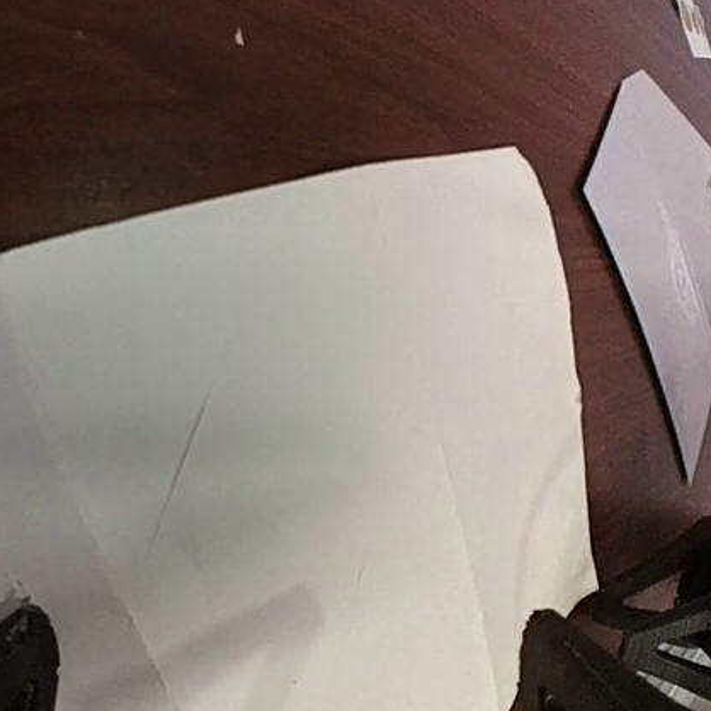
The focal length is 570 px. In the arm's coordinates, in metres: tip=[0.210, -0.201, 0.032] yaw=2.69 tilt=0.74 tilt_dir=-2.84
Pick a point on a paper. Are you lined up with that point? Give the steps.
Paper: at (257, 432)
Where the gripper would land if lowered vertically: (218, 603)
Error right in the picture ≈ 0.010 m
Error up in the picture ≈ 0.037 m
Picture right, in the arm's axes = (cos(yaw), sin(yaw)) = (cos(2.69), sin(2.69)) = (-0.900, 0.436)
Picture up, in the arm's axes = (-sin(yaw), cos(yaw)) = (-0.436, -0.900)
Move = error right * picture right + error up * picture up = 0.010 * (-0.900, 0.436) + 0.037 * (-0.436, -0.900) = (-0.025, -0.029) m
Goal = tip + move = (0.210, -0.201) + (-0.025, -0.029) = (0.185, -0.230) m
Distance to move = sqrt((-0.025)^2 + (-0.029)^2) = 0.038 m
Lined up (within 0.02 m)? 0.038 >= 0.02, so no
